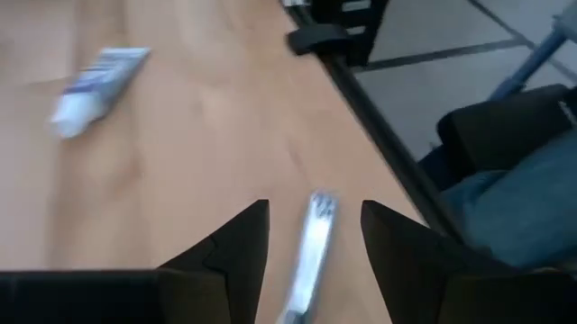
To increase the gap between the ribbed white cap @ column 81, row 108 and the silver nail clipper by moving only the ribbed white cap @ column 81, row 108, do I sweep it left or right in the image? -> Left
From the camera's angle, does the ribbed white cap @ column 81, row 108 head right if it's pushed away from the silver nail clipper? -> No
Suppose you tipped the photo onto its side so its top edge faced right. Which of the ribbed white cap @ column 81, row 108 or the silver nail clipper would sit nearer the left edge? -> The silver nail clipper
